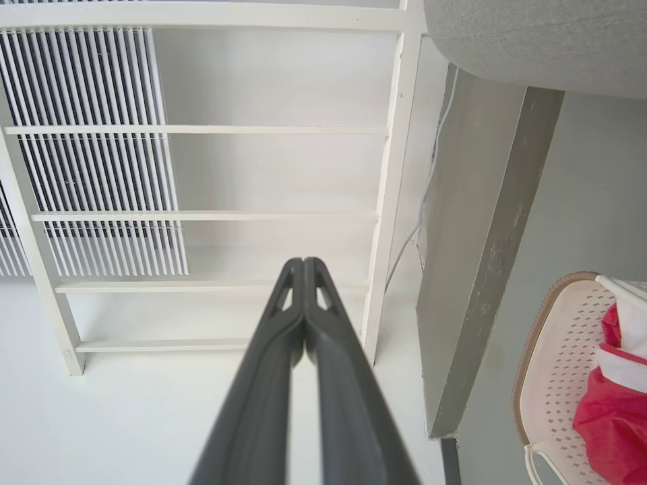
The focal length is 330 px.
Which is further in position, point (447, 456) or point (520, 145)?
point (447, 456)

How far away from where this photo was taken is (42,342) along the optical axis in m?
0.917

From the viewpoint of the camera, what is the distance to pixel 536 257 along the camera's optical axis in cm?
66.3

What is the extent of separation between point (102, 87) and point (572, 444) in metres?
1.079

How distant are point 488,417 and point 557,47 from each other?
2.762 ft

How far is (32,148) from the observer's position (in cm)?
72.0

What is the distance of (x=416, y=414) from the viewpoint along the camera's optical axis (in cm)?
97.0

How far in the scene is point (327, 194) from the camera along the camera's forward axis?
102.8cm

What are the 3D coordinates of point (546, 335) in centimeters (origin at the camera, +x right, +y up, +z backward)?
(30.4, -12.7, -47.1)

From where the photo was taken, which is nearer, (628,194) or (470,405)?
(628,194)

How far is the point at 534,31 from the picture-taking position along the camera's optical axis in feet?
0.769

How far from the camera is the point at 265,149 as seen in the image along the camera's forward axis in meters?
0.947

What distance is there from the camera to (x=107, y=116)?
71.6cm

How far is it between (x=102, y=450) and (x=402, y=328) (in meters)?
0.929

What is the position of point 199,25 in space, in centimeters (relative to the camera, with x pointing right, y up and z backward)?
(-23.0, 40.7, -58.8)

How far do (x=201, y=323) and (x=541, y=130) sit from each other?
37.02 inches

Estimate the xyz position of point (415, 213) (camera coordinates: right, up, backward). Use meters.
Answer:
(0.290, 0.091, -1.070)

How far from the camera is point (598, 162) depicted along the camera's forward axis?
20.82 inches

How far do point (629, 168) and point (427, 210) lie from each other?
0.519m

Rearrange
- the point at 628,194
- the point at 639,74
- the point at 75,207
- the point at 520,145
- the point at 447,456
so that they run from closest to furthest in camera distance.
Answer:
the point at 639,74 → the point at 628,194 → the point at 520,145 → the point at 75,207 → the point at 447,456

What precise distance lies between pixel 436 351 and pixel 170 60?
105.1cm

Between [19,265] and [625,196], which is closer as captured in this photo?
[625,196]

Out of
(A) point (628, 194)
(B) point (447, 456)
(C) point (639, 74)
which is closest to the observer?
(C) point (639, 74)
